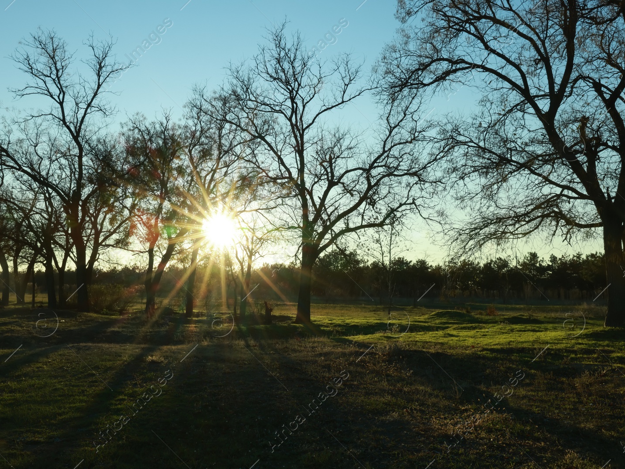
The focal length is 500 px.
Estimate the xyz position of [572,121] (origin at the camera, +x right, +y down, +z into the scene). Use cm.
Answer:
(733, -319, 1424)

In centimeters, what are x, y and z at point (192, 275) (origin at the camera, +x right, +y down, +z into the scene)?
(-676, 229, 2802)

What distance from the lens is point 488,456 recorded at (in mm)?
6326

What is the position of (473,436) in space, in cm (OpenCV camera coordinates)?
(219, 275, 685)

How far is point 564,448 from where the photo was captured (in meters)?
6.51

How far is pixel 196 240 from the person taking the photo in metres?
26.7

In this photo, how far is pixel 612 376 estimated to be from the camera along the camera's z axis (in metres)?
9.87

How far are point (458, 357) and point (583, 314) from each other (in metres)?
19.2

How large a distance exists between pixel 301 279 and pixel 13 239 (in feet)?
51.5

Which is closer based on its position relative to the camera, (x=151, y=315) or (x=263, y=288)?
(x=151, y=315)

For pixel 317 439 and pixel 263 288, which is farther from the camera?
pixel 263 288

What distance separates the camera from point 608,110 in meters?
15.1

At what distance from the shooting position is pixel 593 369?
10503 millimetres

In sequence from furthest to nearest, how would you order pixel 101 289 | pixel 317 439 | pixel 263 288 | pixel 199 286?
1. pixel 263 288
2. pixel 199 286
3. pixel 101 289
4. pixel 317 439

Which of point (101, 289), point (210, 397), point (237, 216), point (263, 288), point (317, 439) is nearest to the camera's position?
point (317, 439)

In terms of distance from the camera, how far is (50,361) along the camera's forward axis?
35.4 feet

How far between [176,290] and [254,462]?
40519 millimetres

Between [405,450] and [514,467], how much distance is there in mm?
1299

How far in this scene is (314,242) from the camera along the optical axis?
904 inches

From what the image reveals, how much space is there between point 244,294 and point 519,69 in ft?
61.0

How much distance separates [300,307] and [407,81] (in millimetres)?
13620

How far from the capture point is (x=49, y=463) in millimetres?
5771

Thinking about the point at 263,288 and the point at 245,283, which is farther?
the point at 263,288
